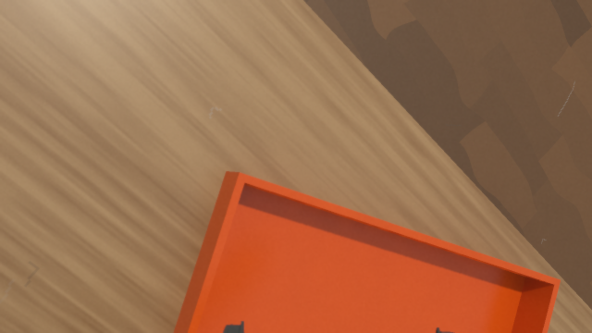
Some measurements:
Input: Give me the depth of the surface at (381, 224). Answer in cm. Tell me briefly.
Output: Estimated at 18.7 cm.
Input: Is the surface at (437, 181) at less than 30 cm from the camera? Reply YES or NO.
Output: YES
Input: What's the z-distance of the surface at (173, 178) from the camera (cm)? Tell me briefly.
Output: Somewhere near 17.9 cm.
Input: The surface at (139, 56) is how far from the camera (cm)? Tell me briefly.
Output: Approximately 17.5 cm.
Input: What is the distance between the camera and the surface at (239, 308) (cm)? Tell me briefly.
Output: Depth: 18.5 cm.
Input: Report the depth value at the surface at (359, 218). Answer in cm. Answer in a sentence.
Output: That's 18.4 cm.
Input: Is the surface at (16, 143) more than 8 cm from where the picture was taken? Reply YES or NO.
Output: YES
